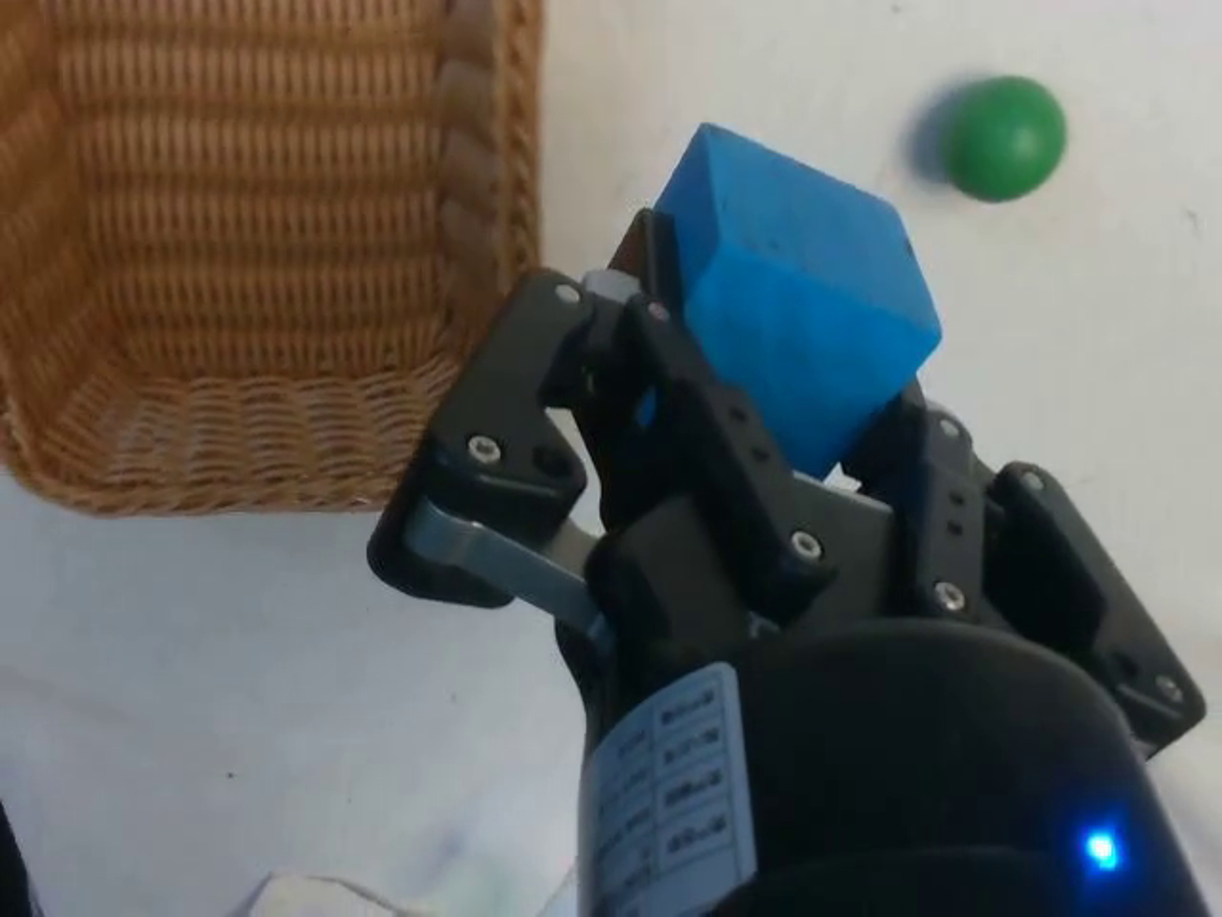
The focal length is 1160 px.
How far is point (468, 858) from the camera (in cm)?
67.5
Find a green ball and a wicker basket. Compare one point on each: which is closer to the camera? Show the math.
Green ball: at (1001, 136), depth ≈ 40.0 cm
Wicker basket: at (249, 421), depth ≈ 45.4 cm
Depths: 40.0 < 45.4
Closer to the camera: green ball
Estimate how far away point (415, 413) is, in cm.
45.9
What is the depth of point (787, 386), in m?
0.208
